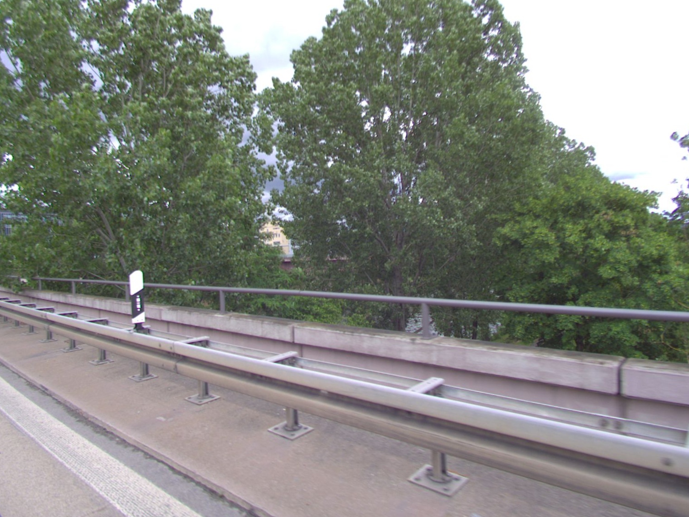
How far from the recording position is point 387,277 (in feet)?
91.4

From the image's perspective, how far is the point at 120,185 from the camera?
1198cm

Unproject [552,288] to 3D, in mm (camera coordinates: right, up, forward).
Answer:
(9228, -1294, 20901)

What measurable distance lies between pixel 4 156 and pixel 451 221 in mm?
16451

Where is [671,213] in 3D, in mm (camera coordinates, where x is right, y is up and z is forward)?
(21124, 2821, 30749)

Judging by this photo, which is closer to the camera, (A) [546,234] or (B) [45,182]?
(B) [45,182]

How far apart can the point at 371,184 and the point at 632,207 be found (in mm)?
10768

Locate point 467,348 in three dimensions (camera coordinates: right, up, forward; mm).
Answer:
(10437, -7433, 39627)

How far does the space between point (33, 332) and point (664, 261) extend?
67.5 feet

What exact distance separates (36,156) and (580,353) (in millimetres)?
22952

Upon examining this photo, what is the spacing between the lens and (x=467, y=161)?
21.2 meters

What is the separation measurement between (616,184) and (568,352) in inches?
298

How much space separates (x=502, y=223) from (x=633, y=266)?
605 cm

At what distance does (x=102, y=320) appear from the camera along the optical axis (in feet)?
28.4

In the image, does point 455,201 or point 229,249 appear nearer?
point 229,249

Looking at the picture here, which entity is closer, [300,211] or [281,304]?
[281,304]

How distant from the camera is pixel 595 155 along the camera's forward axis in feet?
168

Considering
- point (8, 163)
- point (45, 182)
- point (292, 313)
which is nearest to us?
point (45, 182)

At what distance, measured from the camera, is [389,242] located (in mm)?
27908

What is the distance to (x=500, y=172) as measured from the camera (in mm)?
22836

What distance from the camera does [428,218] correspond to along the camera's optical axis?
21.4 m

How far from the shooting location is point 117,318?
8.22m

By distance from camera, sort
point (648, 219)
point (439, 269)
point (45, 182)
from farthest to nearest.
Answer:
point (439, 269) > point (648, 219) > point (45, 182)
